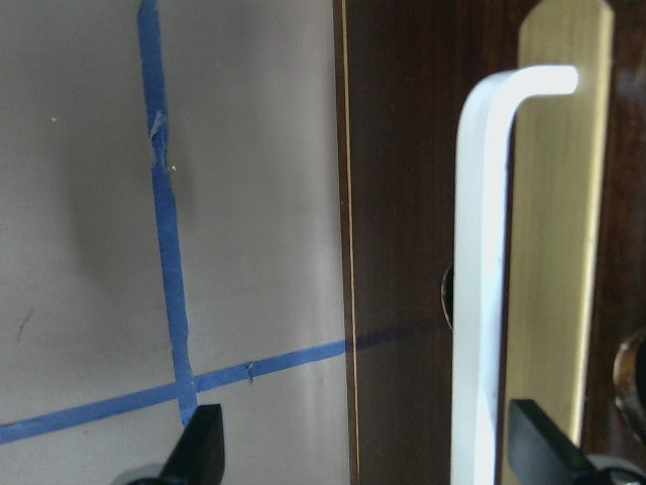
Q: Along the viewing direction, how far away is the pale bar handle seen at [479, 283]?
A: 13.3 cm
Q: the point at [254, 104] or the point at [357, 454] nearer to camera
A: The point at [254, 104]
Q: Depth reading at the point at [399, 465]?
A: 26.3 cm
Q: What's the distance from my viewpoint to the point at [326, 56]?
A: 26.8 cm
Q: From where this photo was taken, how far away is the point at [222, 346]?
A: 27.1 cm
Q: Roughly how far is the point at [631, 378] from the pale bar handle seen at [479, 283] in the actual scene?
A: 5.2 cm
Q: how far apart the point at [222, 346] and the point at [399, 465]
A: 12.0 cm
